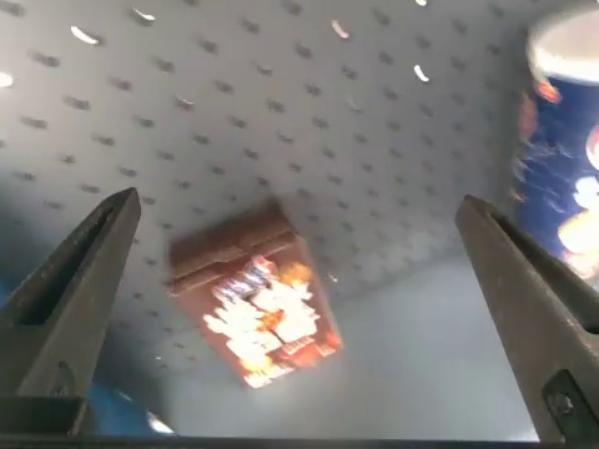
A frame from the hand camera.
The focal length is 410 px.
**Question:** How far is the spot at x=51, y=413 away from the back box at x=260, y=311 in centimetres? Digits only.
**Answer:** 22.9

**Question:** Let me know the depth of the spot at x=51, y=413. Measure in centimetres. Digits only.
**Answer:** 5.9

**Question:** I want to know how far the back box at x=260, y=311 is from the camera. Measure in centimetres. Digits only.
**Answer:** 28.5

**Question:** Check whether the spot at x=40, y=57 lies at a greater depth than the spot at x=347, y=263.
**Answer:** nope

